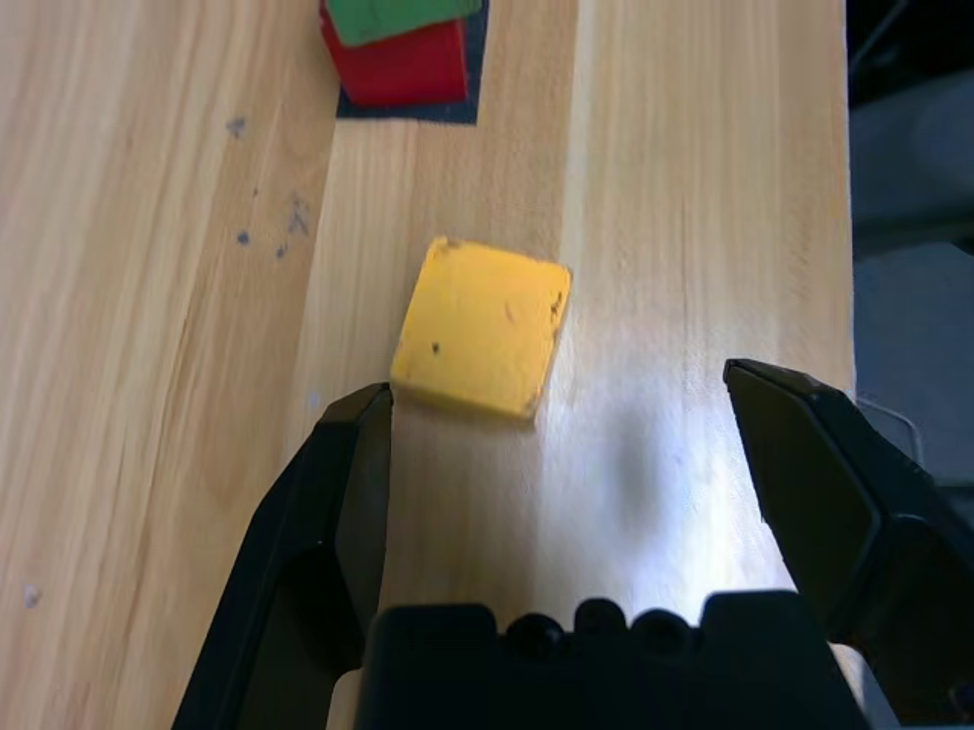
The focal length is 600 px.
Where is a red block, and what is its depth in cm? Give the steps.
Location: (417, 67)
Opposite edges: (331, 53), (463, 53)
Apparent span = 463 - 331 = 132 px
Real span ≈ 4.0 cm
Depth = focal length · real span / apparent span = 600 · 4.0 / 132 = 18.2 cm
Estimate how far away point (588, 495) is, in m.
0.176
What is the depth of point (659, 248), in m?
0.192
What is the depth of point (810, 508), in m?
0.092
